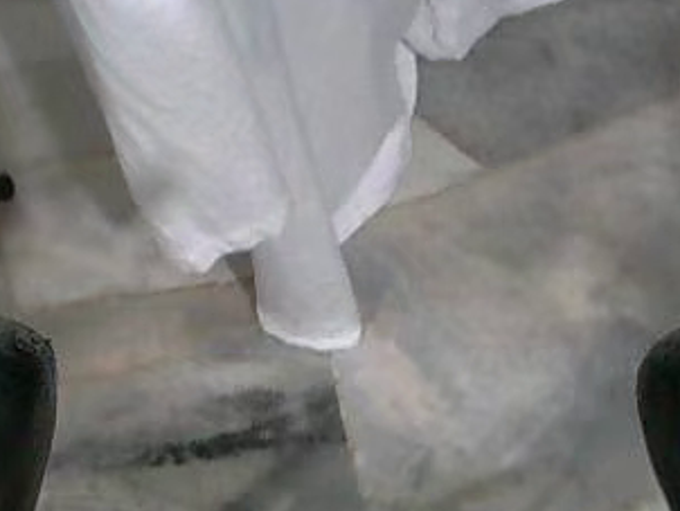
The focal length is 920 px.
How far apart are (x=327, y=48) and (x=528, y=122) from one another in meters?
0.34

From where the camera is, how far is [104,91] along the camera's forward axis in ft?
1.30

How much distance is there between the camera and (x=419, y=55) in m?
0.87

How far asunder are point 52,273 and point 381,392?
32.3 cm

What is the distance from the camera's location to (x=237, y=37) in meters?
0.41

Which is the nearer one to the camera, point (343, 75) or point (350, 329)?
point (343, 75)

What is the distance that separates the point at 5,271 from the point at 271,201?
444mm

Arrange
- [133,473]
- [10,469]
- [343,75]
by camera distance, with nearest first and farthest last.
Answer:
[10,469]
[343,75]
[133,473]

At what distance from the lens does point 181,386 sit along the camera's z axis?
0.77 m

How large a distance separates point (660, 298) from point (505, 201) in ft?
0.51

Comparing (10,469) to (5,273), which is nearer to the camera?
(10,469)

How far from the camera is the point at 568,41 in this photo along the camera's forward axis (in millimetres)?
874

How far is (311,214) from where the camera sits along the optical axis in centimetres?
57.1

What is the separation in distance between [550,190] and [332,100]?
0.30 m

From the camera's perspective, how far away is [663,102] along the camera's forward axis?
84.4cm

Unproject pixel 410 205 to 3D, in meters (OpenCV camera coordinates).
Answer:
(0.062, -0.043, 0.819)

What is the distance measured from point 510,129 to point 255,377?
322mm

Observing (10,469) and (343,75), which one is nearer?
(10,469)

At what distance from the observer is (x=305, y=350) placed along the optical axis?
0.77 metres

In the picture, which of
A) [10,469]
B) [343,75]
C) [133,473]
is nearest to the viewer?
[10,469]

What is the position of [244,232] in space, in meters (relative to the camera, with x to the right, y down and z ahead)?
(-0.052, -0.011, 0.487)

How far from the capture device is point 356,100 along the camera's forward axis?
2.094 ft

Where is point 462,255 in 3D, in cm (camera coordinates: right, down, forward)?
(10.5, 0.1, 79.6)
